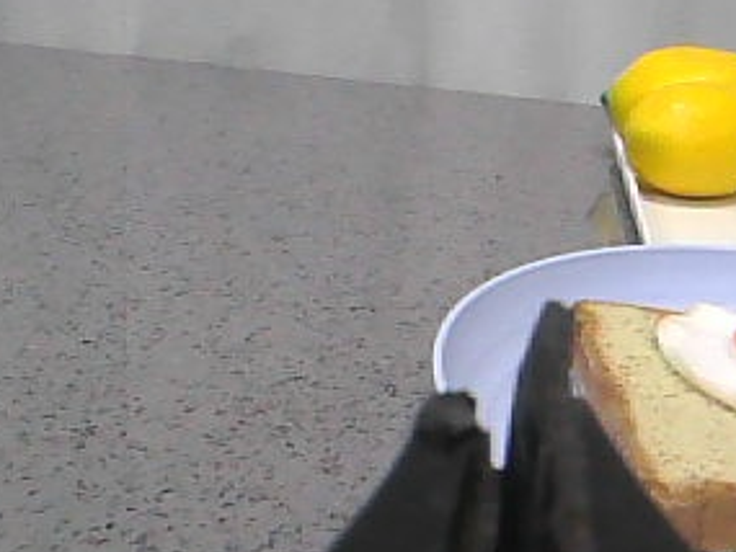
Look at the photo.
Distance of the spot at (x=507, y=297) from the lens?
Approx. 38.8 cm.

Distance of the spot at (x=386, y=315) from the lens?
Approx. 44.2 cm.

Distance of the spot at (x=68, y=522) from the lens?
Approx. 31.3 cm.

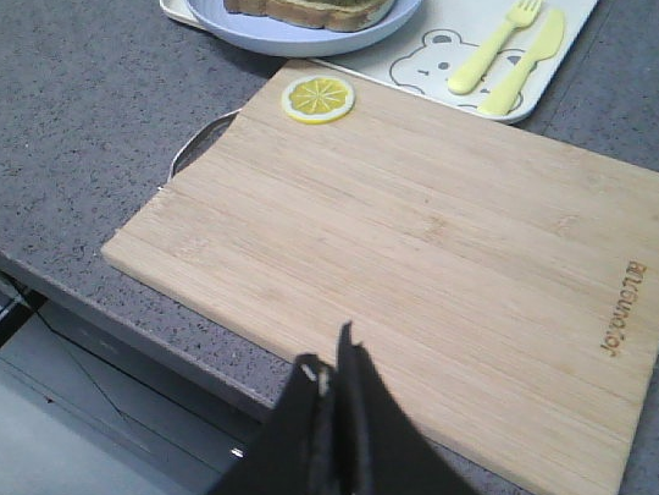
Distance of the cutting board seen at (x=425, y=248) from the lens?
Approx. 38.4 cm.

Distance of the spot at (x=541, y=489) from the lens?
Approx. 29.9 cm.

Distance of the spot at (x=655, y=190) from the lens?
Approx. 40.5 cm.

